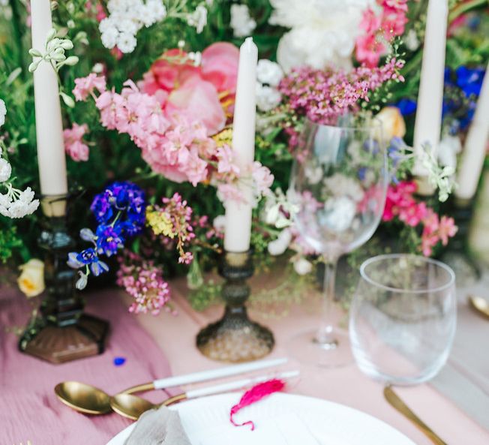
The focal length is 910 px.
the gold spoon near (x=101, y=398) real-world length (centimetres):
18.6
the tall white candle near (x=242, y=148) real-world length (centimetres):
18.0
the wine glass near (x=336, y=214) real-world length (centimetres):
22.2
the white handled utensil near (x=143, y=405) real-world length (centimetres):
15.1
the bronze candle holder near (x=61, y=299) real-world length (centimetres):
14.5
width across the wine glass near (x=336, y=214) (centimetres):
7.3
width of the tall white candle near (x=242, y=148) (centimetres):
1.8
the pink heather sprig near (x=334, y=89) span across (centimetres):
4.0
